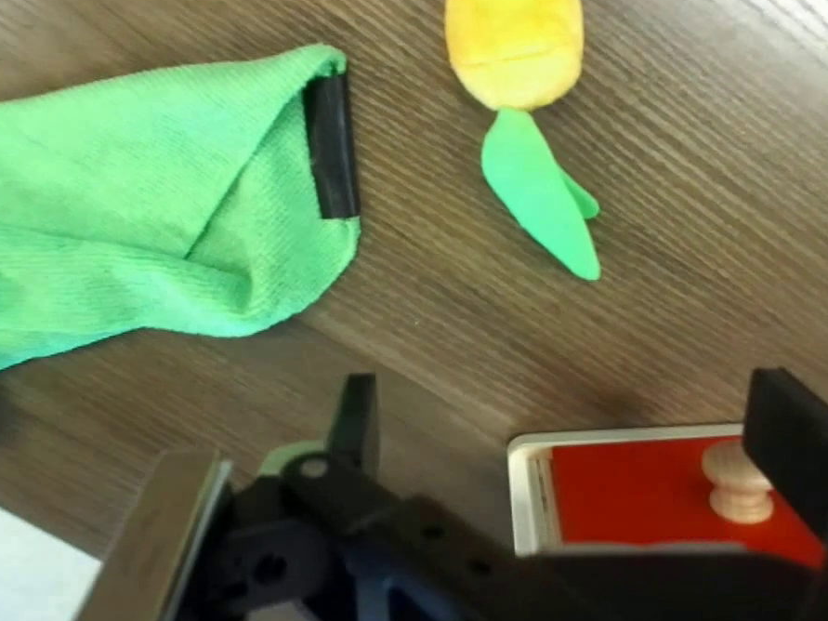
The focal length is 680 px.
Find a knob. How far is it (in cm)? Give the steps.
Pixel: (733, 479)
Edge pixels: (729, 441), (747, 524)
Size in pixels = √((747 − 729)² + (524 − 441)²) = 85 px
Actual size ≈ 2.7 cm
Depth = focal length × actual size / size in pixels = 680 × 2.7 / 85 = 21.6 cm
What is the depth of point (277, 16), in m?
0.231
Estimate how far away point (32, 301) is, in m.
0.253
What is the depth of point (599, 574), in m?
0.092
